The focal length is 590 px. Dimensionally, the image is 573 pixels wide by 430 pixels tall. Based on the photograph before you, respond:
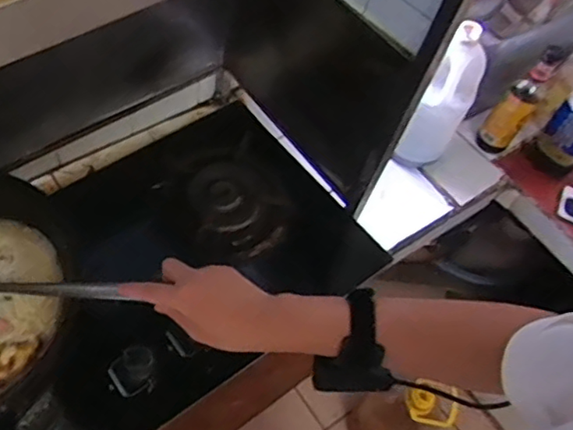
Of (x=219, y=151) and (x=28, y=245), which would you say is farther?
(x=219, y=151)

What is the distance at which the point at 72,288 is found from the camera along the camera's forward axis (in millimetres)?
598

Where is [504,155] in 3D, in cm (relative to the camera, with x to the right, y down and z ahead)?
(39.6, -11.0, 112.9)

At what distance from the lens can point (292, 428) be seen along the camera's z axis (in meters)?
1.393

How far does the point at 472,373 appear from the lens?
1.660ft

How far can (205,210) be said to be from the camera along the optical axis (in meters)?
0.887

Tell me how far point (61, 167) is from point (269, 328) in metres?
0.634

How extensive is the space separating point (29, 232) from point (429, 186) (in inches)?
28.03

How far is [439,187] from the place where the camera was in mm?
1100

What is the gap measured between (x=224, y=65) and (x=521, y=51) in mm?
512

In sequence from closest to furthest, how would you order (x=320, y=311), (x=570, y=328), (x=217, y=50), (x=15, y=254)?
(x=570, y=328), (x=320, y=311), (x=15, y=254), (x=217, y=50)

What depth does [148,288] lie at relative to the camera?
54.9 cm

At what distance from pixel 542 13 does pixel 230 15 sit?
0.615 m

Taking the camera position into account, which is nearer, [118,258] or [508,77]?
[118,258]

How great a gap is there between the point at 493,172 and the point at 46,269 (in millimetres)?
800

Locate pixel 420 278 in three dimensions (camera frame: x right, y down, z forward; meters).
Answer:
(0.330, 0.159, 1.521)

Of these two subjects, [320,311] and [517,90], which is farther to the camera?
[517,90]

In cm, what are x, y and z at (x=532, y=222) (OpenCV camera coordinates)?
(42.7, 1.2, 108.6)

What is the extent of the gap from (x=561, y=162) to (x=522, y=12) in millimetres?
317

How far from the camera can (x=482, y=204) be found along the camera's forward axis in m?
1.119

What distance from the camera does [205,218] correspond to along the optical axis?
887 mm

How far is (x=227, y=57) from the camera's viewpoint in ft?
3.284

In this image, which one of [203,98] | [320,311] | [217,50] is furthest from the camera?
[203,98]
